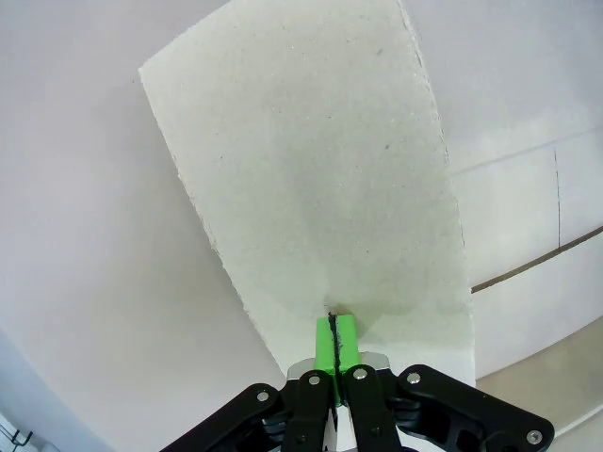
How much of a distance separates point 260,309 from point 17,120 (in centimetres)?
24.6

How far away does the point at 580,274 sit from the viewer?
0.756 ft

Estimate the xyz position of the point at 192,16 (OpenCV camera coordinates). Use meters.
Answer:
(-0.064, -0.128, 0.170)

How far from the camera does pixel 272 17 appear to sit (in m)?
0.106

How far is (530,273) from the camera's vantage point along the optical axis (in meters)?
0.231

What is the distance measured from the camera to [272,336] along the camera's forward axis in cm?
16.1

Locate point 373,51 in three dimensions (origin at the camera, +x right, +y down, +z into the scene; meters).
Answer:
(0.025, -0.060, 0.102)

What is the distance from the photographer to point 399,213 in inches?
4.69

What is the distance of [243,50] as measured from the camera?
114mm

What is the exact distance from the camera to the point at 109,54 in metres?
0.178

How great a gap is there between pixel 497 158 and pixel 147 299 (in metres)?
0.282

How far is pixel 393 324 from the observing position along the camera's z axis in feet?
0.456

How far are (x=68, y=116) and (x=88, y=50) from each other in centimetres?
5.0

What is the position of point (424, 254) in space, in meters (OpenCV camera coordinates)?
(0.047, 0.009, 0.122)

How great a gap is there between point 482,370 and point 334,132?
11.18 inches

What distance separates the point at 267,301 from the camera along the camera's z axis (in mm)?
153

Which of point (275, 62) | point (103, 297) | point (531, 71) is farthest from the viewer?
point (103, 297)

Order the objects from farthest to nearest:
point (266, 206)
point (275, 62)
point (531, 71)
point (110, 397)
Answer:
point (110, 397) > point (531, 71) > point (266, 206) > point (275, 62)

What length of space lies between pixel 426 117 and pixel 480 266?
6.67 inches

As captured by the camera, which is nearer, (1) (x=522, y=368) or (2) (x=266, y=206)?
(2) (x=266, y=206)

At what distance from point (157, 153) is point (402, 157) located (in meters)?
0.161
